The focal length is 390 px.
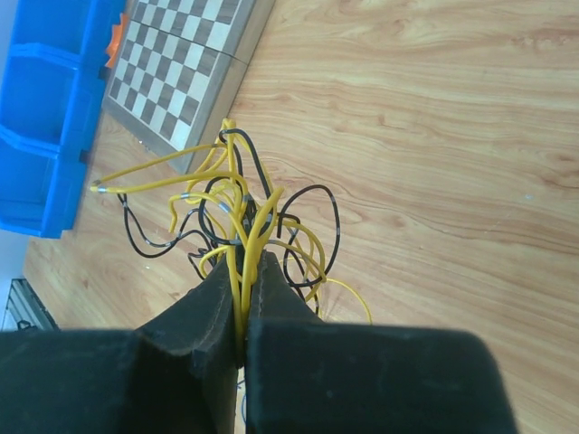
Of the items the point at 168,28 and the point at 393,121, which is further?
the point at 168,28

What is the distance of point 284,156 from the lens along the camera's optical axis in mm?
377

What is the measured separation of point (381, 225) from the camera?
30.6 centimetres

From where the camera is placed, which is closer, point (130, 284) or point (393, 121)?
point (393, 121)

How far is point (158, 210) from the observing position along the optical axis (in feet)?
1.672

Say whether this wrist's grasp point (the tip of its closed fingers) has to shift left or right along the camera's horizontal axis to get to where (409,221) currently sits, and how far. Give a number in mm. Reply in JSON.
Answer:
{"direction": "right", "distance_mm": 105}

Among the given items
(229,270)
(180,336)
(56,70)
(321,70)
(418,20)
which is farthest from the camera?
(56,70)

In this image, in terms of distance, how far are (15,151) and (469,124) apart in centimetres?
85.0

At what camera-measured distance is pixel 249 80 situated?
420mm

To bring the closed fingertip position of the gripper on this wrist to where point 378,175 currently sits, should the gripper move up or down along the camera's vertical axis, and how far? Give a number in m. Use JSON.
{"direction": "up", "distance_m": 0.050}

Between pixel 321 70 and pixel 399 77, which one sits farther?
pixel 321 70

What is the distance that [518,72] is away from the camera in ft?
0.844

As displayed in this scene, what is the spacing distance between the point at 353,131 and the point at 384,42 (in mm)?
76

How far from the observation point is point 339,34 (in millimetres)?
350

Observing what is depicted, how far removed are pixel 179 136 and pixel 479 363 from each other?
456 mm

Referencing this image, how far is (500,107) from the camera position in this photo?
26.2 centimetres

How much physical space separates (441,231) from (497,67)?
0.374 ft

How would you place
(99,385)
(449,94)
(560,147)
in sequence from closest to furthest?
1. (99,385)
2. (560,147)
3. (449,94)

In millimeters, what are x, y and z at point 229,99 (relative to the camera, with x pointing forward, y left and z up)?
(427, 68, 130)

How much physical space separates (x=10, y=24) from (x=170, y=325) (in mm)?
978

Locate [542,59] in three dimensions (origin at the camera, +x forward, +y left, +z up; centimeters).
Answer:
(25.0, -15.6, 9.8)

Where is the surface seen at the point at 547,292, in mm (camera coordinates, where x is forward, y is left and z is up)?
(236, -149, -44)

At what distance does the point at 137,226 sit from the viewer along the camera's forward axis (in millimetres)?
525

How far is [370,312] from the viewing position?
0.304m

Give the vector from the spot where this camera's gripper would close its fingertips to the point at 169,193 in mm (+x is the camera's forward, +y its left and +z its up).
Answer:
(348, 140, 48)

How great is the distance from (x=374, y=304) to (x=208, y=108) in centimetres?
26.9

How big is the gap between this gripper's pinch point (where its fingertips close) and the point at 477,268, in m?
0.179
